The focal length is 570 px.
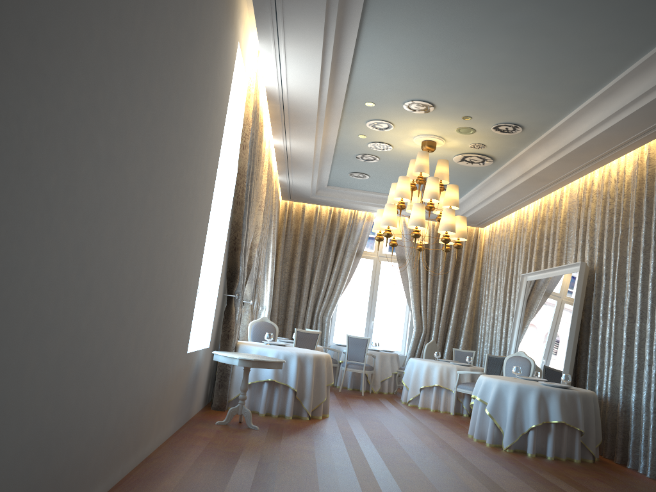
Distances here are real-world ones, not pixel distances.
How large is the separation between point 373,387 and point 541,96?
22.4 feet

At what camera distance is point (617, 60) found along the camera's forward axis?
5913 millimetres

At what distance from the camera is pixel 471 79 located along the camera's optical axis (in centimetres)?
676

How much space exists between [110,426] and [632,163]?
752 centimetres

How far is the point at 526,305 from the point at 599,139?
3681 millimetres

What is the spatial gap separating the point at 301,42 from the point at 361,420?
16.2ft

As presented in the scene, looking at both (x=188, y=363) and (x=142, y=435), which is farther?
(x=188, y=363)

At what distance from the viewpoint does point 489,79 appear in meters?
6.70

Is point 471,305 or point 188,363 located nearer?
point 188,363

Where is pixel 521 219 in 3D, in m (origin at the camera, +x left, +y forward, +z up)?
(-3.98, 11.72, 0.55)

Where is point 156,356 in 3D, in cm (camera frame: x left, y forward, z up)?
(132, 437, -85)

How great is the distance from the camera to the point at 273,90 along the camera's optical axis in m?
7.22

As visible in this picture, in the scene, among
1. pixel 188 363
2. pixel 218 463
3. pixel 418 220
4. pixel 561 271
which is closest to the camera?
pixel 218 463

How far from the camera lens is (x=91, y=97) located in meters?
2.53

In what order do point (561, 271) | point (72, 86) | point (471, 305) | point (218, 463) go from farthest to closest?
point (471, 305)
point (561, 271)
point (218, 463)
point (72, 86)

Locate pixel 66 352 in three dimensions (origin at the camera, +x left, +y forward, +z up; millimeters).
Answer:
(1215, 2639, -495)

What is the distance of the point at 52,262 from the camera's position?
237 centimetres

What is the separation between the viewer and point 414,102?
7582 mm

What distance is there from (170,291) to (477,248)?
10489 mm

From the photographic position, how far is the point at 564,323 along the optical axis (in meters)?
8.55

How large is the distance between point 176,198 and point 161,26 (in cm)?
133

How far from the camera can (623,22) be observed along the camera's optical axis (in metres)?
5.24

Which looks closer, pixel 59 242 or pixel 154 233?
pixel 59 242
